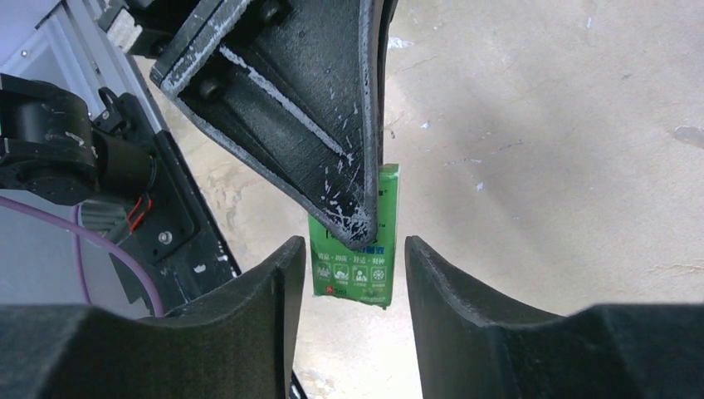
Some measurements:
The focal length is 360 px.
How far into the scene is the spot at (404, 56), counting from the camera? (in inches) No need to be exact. 13 in
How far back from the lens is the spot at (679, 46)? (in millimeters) 266 mm
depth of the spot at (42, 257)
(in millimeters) 439 mm
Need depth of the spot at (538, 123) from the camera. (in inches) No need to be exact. 11 in
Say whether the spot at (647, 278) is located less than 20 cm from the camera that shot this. No
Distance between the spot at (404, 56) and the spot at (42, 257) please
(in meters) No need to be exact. 0.49 m
